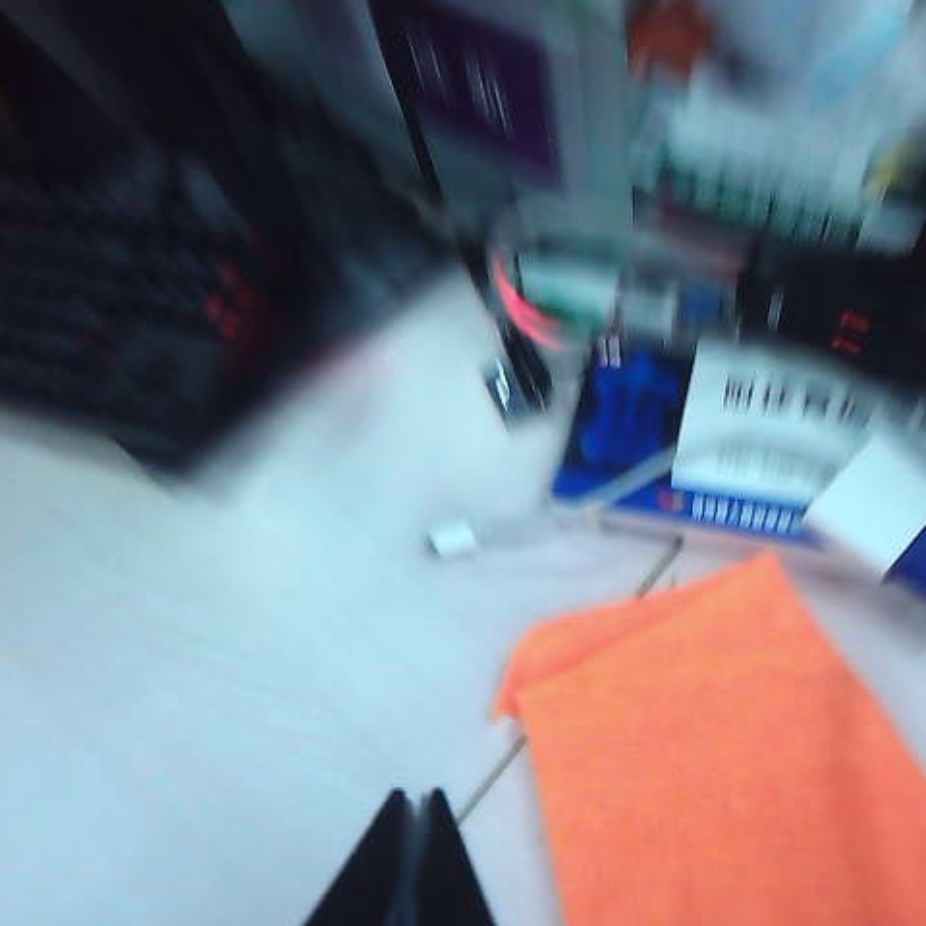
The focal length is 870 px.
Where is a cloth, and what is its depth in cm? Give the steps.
Pixel: (728, 780)
Edges: (552, 852), (897, 735)
Apparent span = √((897 - 552)² + (852 - 735)²) = 364 px
Physical span ≈ 14.1 cm
Depth = focal length × physical span / apparent span = 870 × 14.1 / 364 = 33.7 cm
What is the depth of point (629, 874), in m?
0.33
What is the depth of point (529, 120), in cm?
40.9
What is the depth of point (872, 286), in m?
0.38
